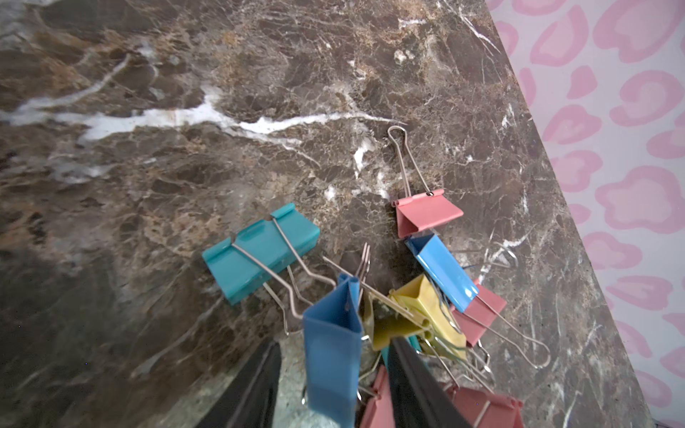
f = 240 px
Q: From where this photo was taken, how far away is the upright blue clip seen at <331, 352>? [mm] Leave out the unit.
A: 81
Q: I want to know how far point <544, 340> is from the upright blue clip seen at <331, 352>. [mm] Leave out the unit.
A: 269
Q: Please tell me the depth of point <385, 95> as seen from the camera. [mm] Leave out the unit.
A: 195
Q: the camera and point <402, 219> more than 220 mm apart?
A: No
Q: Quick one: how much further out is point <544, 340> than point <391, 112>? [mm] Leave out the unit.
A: 40
